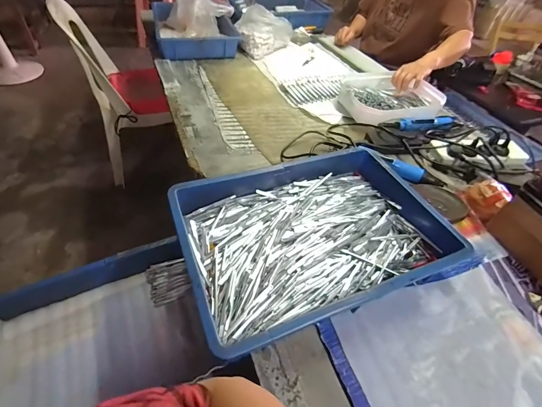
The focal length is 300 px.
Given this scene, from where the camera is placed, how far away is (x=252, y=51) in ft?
3.61

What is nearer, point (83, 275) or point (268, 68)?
point (83, 275)

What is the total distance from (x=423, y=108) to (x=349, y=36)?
586 mm

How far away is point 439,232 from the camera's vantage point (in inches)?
21.39

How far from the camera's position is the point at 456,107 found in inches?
51.30

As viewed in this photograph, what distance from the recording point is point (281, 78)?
993 millimetres

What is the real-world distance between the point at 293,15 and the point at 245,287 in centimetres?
137.1

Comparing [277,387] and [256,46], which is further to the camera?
[256,46]

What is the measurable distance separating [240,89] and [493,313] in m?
0.81

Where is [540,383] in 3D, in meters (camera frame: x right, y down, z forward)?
(0.370, 0.245, 0.445)

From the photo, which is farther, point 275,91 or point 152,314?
point 275,91

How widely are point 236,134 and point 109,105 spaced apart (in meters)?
0.76

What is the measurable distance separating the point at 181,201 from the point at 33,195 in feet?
4.33

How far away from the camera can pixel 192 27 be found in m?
1.18

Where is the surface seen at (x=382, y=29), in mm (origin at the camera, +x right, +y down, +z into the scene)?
(470, -741, 1243)

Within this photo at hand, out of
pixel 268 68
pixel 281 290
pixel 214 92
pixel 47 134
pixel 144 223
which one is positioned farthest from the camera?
pixel 47 134

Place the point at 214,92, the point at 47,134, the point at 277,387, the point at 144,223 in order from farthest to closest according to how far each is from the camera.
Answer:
1. the point at 47,134
2. the point at 144,223
3. the point at 214,92
4. the point at 277,387

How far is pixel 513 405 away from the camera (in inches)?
16.86

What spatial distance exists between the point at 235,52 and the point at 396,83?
1.947 feet

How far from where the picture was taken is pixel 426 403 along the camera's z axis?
16.19 inches

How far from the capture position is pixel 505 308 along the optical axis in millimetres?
517

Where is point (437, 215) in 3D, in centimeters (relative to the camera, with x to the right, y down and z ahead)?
(29.1, 1.8, 54.1)

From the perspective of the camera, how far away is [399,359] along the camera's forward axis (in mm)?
442
